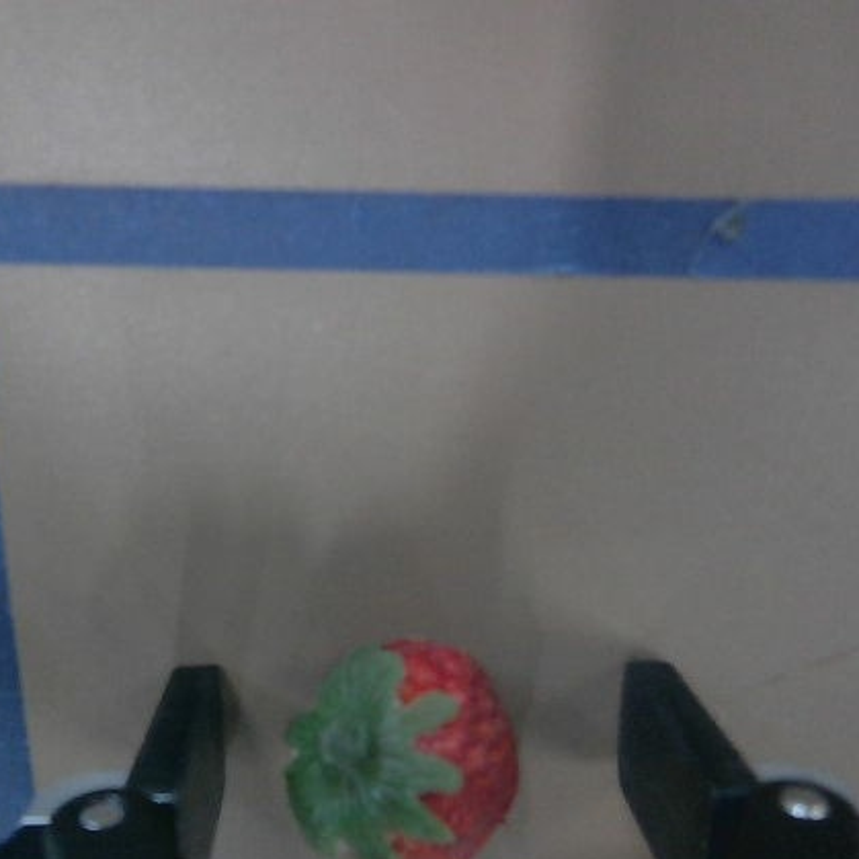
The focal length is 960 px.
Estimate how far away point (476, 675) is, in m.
0.130
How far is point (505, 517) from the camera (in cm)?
13.4
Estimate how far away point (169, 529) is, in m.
0.135
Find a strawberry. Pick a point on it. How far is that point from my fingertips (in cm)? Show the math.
Where the fingertips would meet: at (423, 720), depth: about 15.9 cm
Strawberry: at (404, 773), depth: about 11.9 cm
Forward = object depth - fingertip depth = 11.9 - 15.9 = -4.0 cm
Right of the fingertips: about -0.5 cm
Down from the fingertips: about -0.3 cm
Total distance = sqrt(forward^2 + right^2 + down^2) = sqrt((-4.0)^2 + (-0.5)^2 + (-0.3)^2) = 4.0 cm
